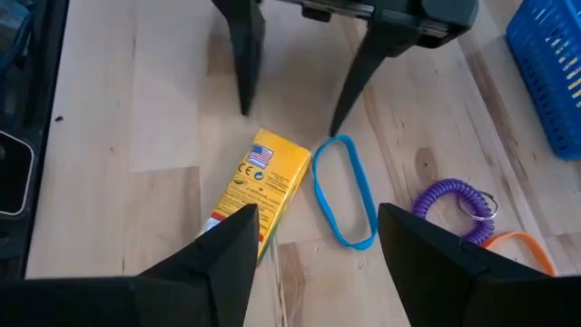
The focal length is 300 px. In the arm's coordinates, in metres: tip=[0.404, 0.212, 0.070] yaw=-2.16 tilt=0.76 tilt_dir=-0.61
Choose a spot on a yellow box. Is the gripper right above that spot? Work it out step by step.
Yellow box: at (265, 182)
Spot straight below the gripper: (311, 242)
Error right in the picture ≈ -0.027 m
Error up in the picture ≈ 0.032 m
Picture right, in the arm's axes = (cos(yaw), sin(yaw)) = (cos(-2.16), sin(-2.16)) = (-0.556, -0.831)
Picture up, in the arm's axes = (-sin(yaw), cos(yaw)) = (0.831, -0.556)
Move = error right * picture right + error up * picture up = -0.027 * (-0.556, -0.831) + 0.032 * (0.831, -0.556) = (0.042, 0.005) m
Target = tip + move = (0.404, 0.212) + (0.042, 0.005) = (0.446, 0.217) m
Length of the move = sqrt(0.042^2 + 0.005^2) = 0.042 m
Lined up (within 0.02 m)? 0.042 >= 0.02, so no
